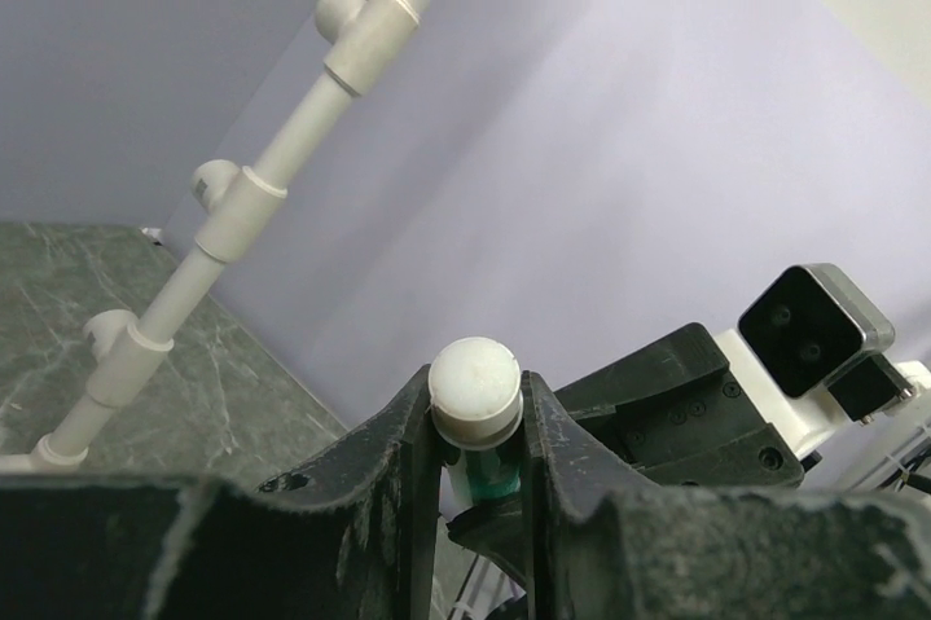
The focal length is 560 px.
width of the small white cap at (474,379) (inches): 0.8
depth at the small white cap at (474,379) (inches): 4.7
